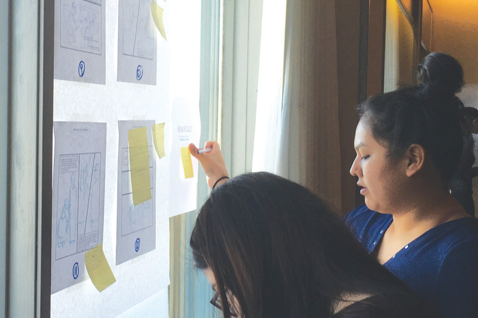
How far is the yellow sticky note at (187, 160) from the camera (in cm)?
173.7
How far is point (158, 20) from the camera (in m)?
1.48
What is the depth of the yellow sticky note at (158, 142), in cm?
152.5
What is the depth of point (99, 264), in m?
1.24
